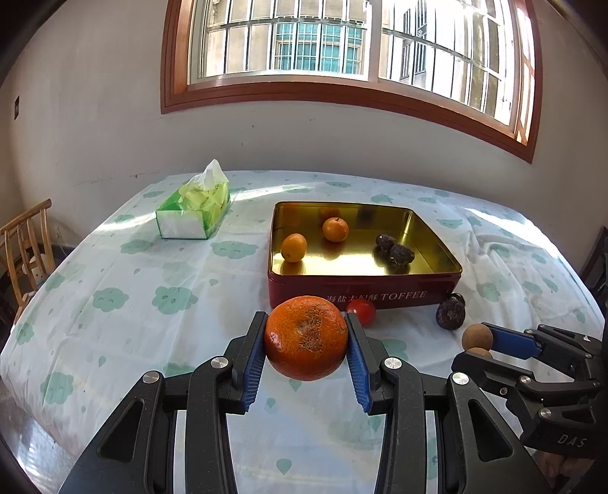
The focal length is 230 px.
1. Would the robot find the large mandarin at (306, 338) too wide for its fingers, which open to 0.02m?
yes
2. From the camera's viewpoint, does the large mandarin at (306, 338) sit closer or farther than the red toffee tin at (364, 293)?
closer
